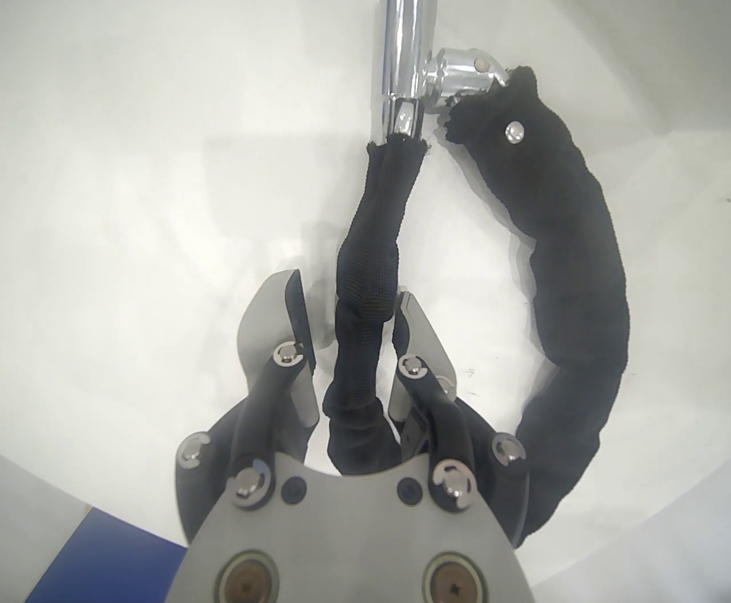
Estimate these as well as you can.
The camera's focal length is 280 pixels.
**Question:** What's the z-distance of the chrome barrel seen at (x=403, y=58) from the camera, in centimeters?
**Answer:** 8.0 cm

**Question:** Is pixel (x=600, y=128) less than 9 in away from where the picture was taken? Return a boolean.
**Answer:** True

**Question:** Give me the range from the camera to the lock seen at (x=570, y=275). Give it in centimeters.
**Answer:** 10.7 cm

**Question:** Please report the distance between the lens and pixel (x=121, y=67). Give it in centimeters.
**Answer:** 9.6 cm

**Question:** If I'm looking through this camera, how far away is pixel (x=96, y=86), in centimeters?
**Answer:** 9.9 cm

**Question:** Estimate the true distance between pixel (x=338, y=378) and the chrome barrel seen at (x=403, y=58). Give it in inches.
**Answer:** 4.4 in

